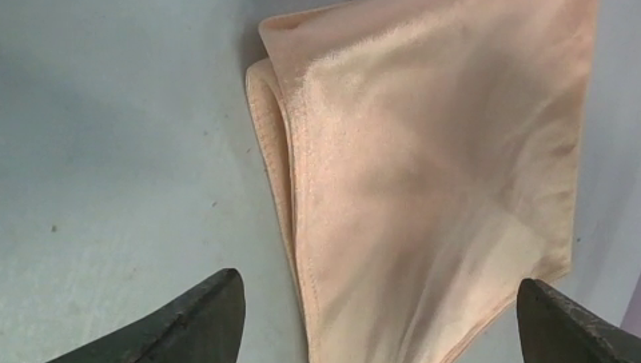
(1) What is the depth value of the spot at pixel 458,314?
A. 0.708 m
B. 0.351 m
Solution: B.
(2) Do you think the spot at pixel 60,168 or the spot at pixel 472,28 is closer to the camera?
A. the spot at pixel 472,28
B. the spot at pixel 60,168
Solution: B.
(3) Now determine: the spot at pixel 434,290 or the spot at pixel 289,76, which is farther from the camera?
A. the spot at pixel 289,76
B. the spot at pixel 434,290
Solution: B.
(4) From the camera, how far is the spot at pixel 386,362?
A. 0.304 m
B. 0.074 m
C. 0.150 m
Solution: A.
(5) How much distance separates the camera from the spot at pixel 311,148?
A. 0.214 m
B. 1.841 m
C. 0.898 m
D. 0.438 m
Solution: A.
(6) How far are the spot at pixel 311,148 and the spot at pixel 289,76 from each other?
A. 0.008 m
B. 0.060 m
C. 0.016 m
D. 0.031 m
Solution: D.
